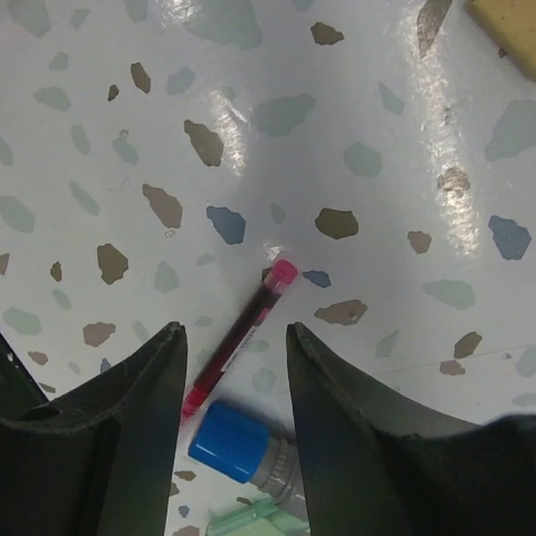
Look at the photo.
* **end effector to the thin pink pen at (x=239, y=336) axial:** 0.018 metres.
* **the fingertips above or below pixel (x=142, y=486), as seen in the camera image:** Above.
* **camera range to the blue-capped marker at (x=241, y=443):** 0.199 metres.
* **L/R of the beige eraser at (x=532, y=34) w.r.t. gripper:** Right.
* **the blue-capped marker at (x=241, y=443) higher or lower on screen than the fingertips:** Lower.
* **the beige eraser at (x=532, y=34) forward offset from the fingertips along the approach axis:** 0.043 metres.
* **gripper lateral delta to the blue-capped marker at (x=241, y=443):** 0.003 metres to the right.
